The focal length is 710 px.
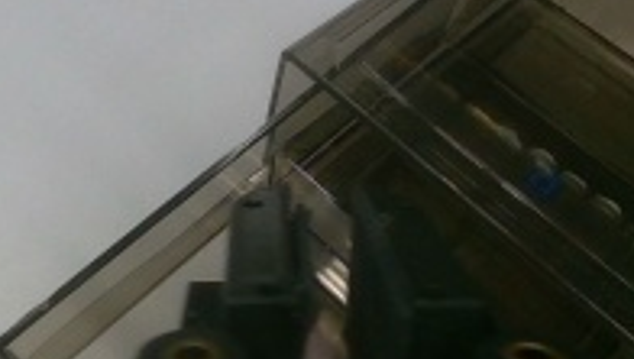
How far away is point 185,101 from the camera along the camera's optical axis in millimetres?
255

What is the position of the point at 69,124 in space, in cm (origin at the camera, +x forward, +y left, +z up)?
(24.1, 8.7, 1.9)

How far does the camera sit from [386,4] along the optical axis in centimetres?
15.2

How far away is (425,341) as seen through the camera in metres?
0.08

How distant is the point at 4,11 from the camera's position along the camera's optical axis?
0.26 metres

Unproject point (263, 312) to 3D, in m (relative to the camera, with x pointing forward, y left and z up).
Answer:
(0.078, 0.006, -0.015)

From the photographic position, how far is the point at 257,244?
0.289 ft

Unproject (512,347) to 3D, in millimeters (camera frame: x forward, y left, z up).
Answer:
(73, -20, -17)

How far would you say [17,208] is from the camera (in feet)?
0.73

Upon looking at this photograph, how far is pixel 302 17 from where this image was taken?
0.29m

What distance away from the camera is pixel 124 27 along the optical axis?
0.881 ft

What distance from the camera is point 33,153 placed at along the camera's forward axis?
0.23m
